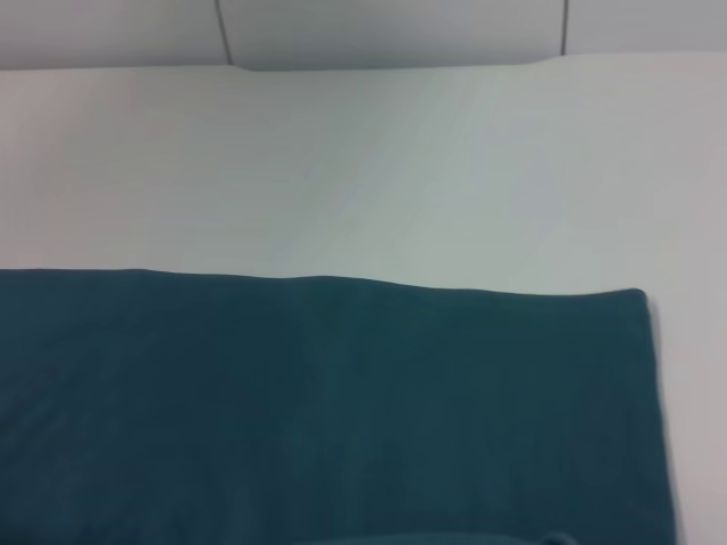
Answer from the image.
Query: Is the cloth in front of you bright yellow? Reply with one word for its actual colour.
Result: Teal
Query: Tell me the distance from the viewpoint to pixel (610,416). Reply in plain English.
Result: The depth of pixel (610,416) is 14.4in.
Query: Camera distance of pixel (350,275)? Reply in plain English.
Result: From the viewpoint of this photo, pixel (350,275) is 19.3in away.
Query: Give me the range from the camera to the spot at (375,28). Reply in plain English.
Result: In camera coordinates, the spot at (375,28) has a depth of 31.6in.
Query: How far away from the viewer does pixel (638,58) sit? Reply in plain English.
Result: The range from the camera to pixel (638,58) is 29.3in.
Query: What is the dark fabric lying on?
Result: A plain white surface
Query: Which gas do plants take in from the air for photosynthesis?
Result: Carbon dioxide
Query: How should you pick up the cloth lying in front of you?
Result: Pinch it gently near a corner or edge and lift slowly so it doesn't bunch up.
